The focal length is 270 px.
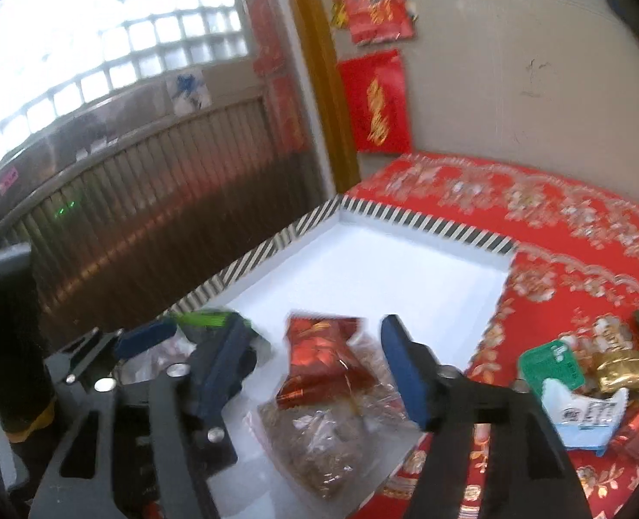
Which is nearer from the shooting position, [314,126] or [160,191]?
[160,191]

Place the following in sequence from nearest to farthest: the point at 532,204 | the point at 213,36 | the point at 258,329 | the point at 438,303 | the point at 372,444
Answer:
the point at 372,444 < the point at 438,303 < the point at 258,329 < the point at 532,204 < the point at 213,36

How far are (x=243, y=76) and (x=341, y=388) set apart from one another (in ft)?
1.84

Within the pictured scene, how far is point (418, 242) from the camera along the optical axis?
0.27 metres

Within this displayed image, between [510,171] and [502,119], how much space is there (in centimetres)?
11.6

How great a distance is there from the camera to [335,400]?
12.8cm

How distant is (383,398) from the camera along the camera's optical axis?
0.13 meters

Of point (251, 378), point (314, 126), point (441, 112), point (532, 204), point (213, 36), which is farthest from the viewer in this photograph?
point (314, 126)

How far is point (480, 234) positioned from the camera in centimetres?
21.3

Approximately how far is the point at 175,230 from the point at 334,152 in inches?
17.04

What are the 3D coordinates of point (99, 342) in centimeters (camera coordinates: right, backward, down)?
(-14.9, -12.9, 5.8)

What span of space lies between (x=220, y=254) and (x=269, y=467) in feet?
1.50

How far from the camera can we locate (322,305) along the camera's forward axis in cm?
23.6

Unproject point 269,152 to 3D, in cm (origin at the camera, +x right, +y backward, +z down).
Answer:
(-11.0, -54.7, -23.6)

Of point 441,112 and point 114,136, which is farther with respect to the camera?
point 441,112

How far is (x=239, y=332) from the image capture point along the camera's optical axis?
103mm

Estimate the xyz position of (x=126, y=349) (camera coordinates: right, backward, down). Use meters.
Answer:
(-0.131, -0.138, 0.062)

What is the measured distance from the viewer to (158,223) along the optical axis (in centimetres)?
40.9

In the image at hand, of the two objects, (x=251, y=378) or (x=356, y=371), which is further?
(x=251, y=378)

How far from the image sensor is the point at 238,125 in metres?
0.47

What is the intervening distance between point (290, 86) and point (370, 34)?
0.762 feet

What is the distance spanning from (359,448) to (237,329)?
0.09 metres

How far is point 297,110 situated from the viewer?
56.5 centimetres
